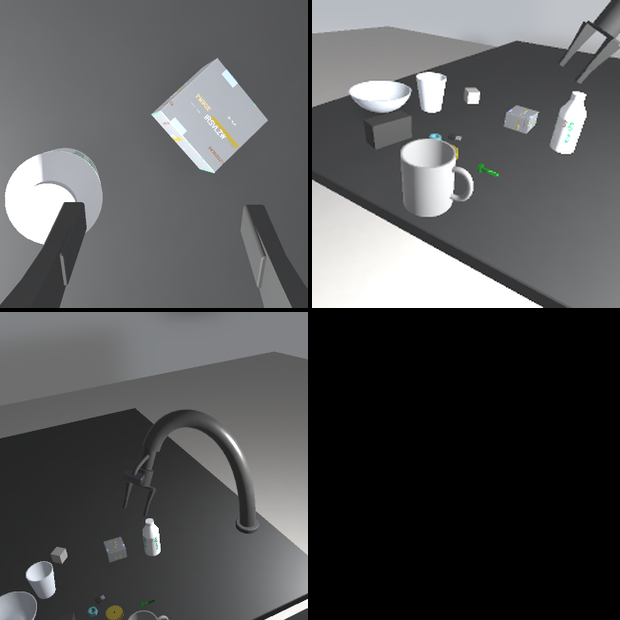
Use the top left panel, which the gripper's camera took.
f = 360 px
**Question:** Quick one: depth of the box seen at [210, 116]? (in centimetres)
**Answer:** 30.4

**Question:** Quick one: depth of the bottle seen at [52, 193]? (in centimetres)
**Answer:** 18.7

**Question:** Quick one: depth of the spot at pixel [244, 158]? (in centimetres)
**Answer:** 35.8

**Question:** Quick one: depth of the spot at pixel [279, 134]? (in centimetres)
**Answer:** 36.4

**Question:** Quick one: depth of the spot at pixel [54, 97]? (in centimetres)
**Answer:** 32.3

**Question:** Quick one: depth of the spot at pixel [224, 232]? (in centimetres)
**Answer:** 35.7

